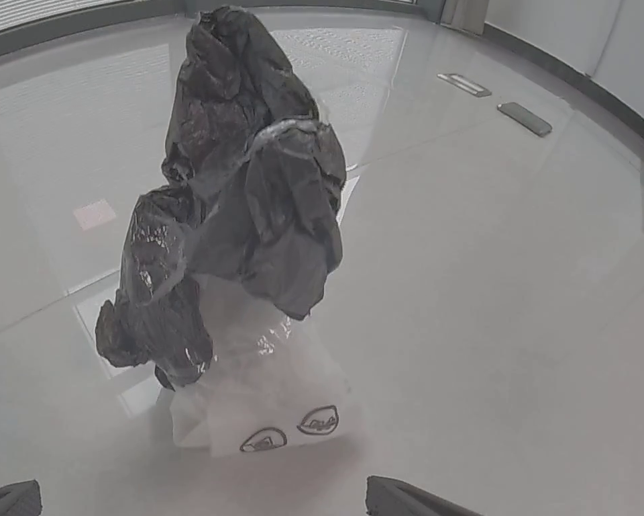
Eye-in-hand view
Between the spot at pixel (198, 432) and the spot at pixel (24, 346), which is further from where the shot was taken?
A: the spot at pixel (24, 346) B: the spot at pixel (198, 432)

A: the spot at pixel (24, 346)

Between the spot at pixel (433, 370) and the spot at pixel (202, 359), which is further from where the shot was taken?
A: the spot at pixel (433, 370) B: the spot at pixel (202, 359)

A: the spot at pixel (433, 370)

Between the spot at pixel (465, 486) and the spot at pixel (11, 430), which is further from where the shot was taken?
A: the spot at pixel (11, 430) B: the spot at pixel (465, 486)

B: the spot at pixel (465, 486)

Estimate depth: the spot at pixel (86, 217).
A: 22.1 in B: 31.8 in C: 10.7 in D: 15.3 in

C: 10.7 in

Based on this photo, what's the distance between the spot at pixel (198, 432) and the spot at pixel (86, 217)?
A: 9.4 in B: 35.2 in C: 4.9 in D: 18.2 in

A: 9.4 in

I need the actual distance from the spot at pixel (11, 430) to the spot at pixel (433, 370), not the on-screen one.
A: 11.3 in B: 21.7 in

A: 11.3 in

